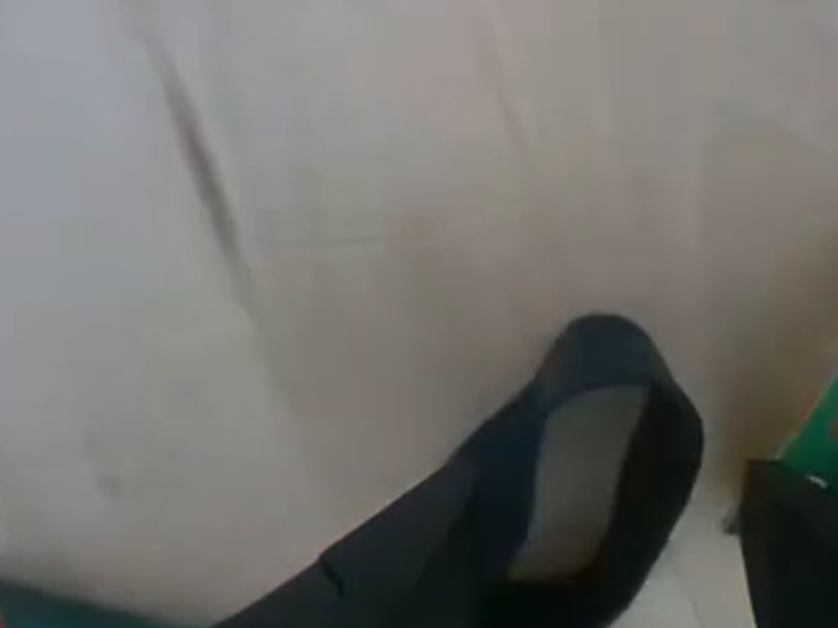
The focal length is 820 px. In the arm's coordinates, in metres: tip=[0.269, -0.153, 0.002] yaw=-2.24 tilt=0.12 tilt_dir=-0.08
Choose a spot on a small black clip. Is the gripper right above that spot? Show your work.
Small black clip: at (579, 488)
Where the gripper would land: (609, 473)
Error right in the image ~ -0.004 m
Error up in the image ~ -0.003 m
Image right, in the arm's axes = (cos(yaw), sin(yaw)) = (cos(-2.24), sin(-2.24)) = (-0.620, -0.784)
Image up, in the arm's axes = (-sin(yaw), cos(yaw)) = (0.784, -0.620)
Move = error right * image right + error up * image up = -0.004 * (-0.620, -0.784) + (-0.003) * (0.784, -0.620) = (0.000, 0.005) m
Target = tip + move = (0.269, -0.153) + (0.000, 0.005) = (0.269, -0.148) m
Distance to move = sqrt(0.000**2 + 0.005**2) = 0.005 m
Lined up (within 0.02 m)? 0.005 < 0.02, so yes
